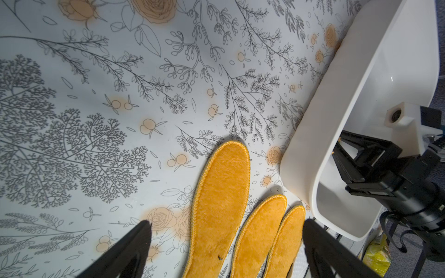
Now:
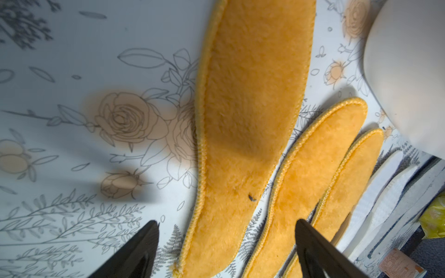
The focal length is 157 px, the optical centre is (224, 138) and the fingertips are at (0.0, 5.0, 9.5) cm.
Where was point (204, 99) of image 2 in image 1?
[196, 207]
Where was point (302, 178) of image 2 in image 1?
[252, 242]
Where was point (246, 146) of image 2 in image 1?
[217, 227]
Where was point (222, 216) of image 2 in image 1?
[202, 271]
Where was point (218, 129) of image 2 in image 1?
[202, 221]
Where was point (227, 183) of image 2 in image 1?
[205, 249]
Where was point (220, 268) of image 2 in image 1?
out of view
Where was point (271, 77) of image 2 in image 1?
[230, 192]
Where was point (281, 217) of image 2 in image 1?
[240, 270]
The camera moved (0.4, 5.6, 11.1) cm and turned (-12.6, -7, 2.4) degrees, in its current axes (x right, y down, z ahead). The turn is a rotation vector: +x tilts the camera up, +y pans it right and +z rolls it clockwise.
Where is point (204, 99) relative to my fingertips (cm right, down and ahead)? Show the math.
Same point in image 1: (196, 207)
Lens distortion: small, but non-square pixels can throw off triangulation
Depth by eye ≈ 9.0 cm
Right of the camera = (x - centre x) · depth / focal length = (204 - 224) · 9.0 / 157 = -1.1 cm
Down from the camera = (y - centre y) · depth / focal length = (99 - 138) · 9.0 / 157 = -2.2 cm
From the fingertips = (right, down, depth) - fingertips = (-1.1, -2.2, 9.0) - (0.0, 5.0, 9.5) = (-1.1, -7.2, -0.5) cm
Between the fingers? no
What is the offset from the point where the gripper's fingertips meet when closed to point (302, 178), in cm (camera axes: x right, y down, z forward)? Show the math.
Same point in image 1: (252, 242)
Lens distortion: small
With the camera's turn undone = (252, 242) rotated by (12.6, 7, -2.4) degrees = (272, 199)
Disparity in x = 272 - 302 = -30 px
Pixels from centre = 272 - 224 = 48 px
Depth = (focal length · move right - pixels from centre · move ahead) / disparity = (157 · 0.4 - 48 · 11.1) / (-30) = (62.8 - 532.8) / (-30) = -470 / (-30) = 15.7 cm
Right of the camera ≈ 7.8 cm
Down from the camera ≈ 3.8 cm
From the fingertips = (right, down, depth) - fingertips = (7.8, 3.8, 15.7) - (0.0, 5.0, 9.5) = (7.8, -1.2, 6.2) cm
Between the fingers? no
